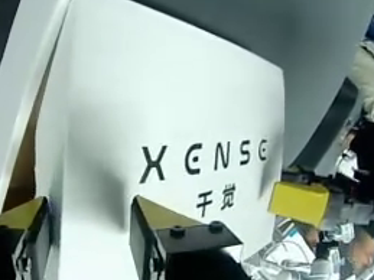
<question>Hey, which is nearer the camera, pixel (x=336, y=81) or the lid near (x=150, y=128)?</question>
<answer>I'd say the lid near (x=150, y=128).</answer>
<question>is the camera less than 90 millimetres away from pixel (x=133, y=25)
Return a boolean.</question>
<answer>false</answer>
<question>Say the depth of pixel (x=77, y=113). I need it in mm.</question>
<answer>About 104 millimetres.</answer>
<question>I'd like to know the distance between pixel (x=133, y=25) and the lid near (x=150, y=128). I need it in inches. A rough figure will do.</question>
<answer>Looks like 2 inches.</answer>
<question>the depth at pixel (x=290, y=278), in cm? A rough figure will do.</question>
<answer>About 128 centimetres from the camera.</answer>
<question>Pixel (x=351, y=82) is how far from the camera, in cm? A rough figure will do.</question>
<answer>It's about 99 centimetres away.</answer>
